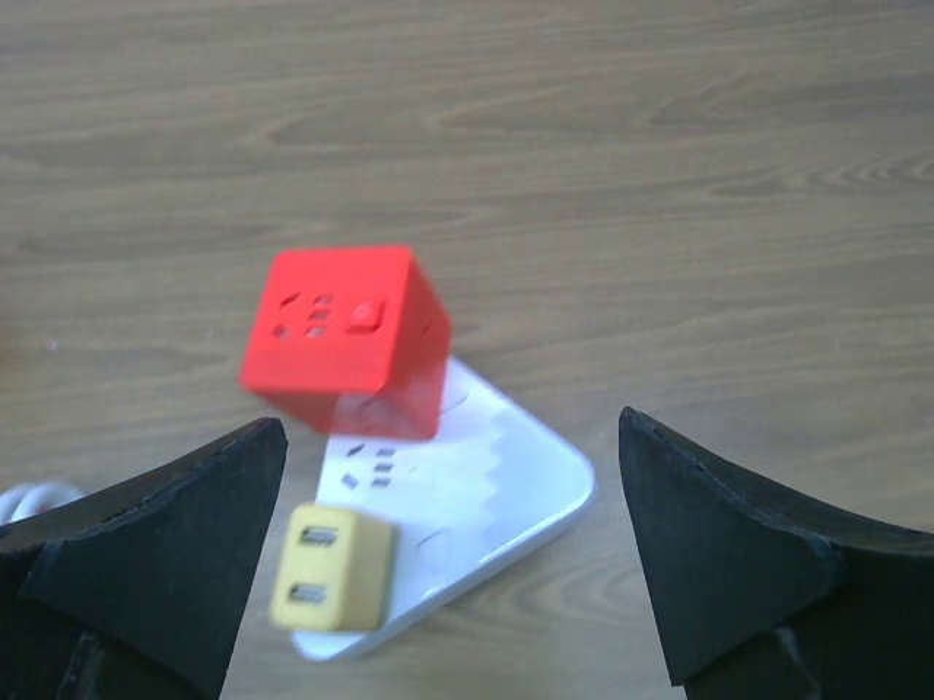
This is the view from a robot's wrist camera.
estimated width of the red cube socket at 348,349: 8 cm.
Distance (the red cube socket at 348,349, the plug at 332,582): 8 cm.
